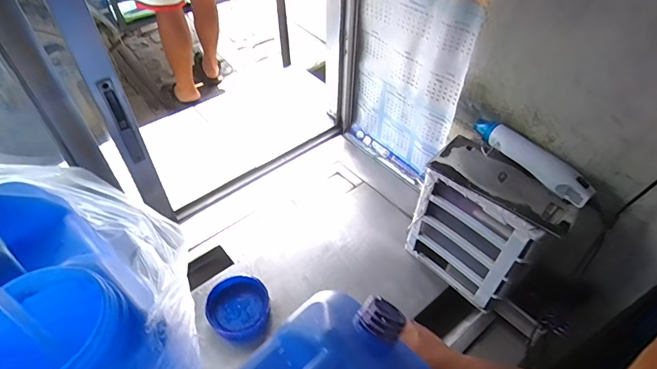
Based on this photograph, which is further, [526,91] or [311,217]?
[311,217]

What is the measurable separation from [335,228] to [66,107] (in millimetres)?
564

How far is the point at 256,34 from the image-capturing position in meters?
2.059

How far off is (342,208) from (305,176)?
14.4 centimetres

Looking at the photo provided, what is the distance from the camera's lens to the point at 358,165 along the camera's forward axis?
3.419 ft

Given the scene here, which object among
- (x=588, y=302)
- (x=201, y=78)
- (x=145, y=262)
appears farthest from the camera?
(x=201, y=78)

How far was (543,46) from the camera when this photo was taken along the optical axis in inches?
22.84

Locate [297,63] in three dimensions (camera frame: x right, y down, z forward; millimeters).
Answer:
(-105, -407, 1343)

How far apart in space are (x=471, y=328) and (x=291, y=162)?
23.42 inches

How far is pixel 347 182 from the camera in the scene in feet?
3.316

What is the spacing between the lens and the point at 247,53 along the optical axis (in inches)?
78.83

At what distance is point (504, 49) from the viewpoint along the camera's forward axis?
0.632 metres

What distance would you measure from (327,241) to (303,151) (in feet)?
1.031

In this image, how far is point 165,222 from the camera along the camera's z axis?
54.9 centimetres

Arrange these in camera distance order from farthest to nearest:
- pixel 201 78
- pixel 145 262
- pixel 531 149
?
pixel 201 78 → pixel 531 149 → pixel 145 262

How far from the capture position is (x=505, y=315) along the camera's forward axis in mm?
749

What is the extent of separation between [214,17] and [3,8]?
3.928 ft

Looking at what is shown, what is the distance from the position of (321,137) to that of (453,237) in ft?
1.693

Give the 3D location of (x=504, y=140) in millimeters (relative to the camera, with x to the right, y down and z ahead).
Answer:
(302, -76, 685)

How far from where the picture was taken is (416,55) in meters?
0.827

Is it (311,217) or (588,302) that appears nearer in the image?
(588,302)

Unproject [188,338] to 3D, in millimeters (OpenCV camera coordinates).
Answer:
(-154, 169, 439)

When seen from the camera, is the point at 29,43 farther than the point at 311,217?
No
